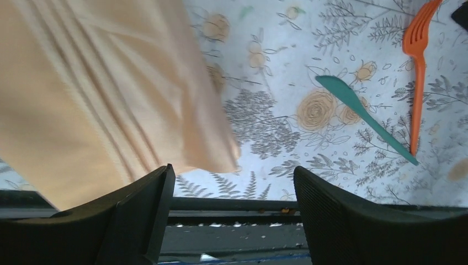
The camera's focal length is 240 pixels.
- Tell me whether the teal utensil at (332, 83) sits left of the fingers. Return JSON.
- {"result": false}
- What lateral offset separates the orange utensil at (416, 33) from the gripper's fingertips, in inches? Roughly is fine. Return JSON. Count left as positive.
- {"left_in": -6}
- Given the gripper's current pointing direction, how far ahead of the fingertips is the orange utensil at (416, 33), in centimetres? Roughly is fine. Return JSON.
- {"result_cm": 11}
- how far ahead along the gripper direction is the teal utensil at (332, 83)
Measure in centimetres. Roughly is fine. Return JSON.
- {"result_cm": 9}
